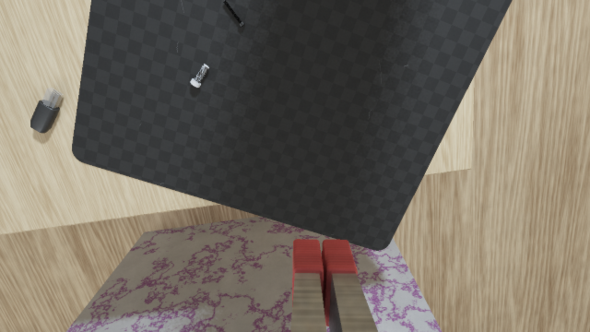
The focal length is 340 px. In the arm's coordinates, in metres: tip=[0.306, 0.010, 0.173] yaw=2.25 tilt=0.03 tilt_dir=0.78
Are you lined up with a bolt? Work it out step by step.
Bolt: at (199, 77)
Going straight down, the gripper lands at: (300, 118)
Gap right in the image ≈ -0.094 m
Gap up in the image ≈ 0.038 m
Image right, in the arm's axes = (cos(yaw), sin(yaw)) = (cos(2.25), sin(2.25)) = (-0.628, 0.778)
Image up, in the arm's axes = (-sin(yaw), cos(yaw)) = (-0.778, -0.628)
Move = gap right × image right + gap up × image up = -0.094 × (-0.628, 0.778) + 0.038 × (-0.778, -0.628) = (0.029, -0.097) m
Target = tip + move = (0.306, 0.010) + (0.029, -0.097) = (0.335, -0.087) m
Distance to move = √(0.029² + (-0.097)²) = 0.101 m
Lined up (within 0.02 m)? 0.101 ≥ 0.02, so no
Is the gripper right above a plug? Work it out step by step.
Plug: at (46, 111)
Going straight down, the gripper lands at: (300, 118)
Gap right in the image ≈ -0.238 m
Gap up in the image ≈ 0.004 m
Image right, in the arm's axes = (cos(yaw), sin(yaw)) = (cos(2.25), sin(2.25)) = (-0.628, 0.778)
Image up, in the arm's axes = (-sin(yaw), cos(yaw)) = (-0.778, -0.628)
Move = gap right × image right + gap up × image up = -0.238 × (-0.628, 0.778) + 0.004 × (-0.778, -0.628) = (0.146, -0.188) m
Target = tip + move = (0.306, 0.010) + (0.146, -0.188) = (0.452, -0.178) m
Distance to move = √(0.146² + (-0.188)²) = 0.238 m
Lined up (within 0.02 m)? 0.238 ≥ 0.02, so no
